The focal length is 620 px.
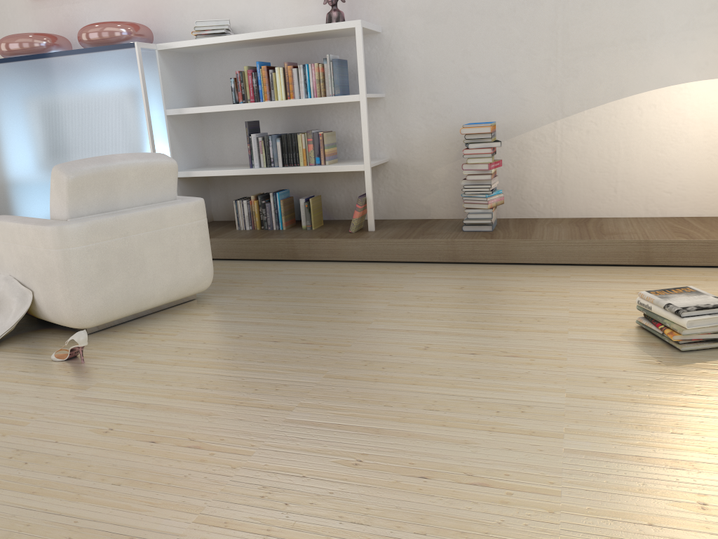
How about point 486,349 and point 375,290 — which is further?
point 375,290

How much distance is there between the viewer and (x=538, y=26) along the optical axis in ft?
13.5

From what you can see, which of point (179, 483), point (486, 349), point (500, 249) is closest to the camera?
point (179, 483)

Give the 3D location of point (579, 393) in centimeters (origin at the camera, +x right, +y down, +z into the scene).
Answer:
(76, 43, 215)

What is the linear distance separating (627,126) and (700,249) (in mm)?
1032

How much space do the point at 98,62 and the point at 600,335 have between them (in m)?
3.86

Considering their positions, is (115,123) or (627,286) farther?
(115,123)

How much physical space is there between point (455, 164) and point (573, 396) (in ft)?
8.79

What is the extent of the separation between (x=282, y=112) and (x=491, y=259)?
81.5 inches

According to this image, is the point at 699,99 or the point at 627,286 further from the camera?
the point at 699,99

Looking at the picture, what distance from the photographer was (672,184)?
4.10 meters

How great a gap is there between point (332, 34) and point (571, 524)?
3.67 meters

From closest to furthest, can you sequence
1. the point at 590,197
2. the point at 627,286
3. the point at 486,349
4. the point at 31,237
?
the point at 486,349 < the point at 31,237 < the point at 627,286 < the point at 590,197

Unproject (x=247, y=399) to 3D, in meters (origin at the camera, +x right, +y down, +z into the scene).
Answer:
(-0.41, 0.48, 2.28)

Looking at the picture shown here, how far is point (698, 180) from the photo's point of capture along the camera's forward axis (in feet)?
13.3

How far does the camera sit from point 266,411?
2175mm

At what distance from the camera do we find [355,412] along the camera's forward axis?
2.13m

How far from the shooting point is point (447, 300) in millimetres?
3254

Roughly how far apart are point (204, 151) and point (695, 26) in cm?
364

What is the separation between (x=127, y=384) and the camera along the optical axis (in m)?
2.49

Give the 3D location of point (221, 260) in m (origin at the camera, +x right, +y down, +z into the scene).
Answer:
(-1.01, -0.07, 4.56)

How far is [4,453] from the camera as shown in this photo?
6.62ft

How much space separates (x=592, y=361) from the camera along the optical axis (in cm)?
239
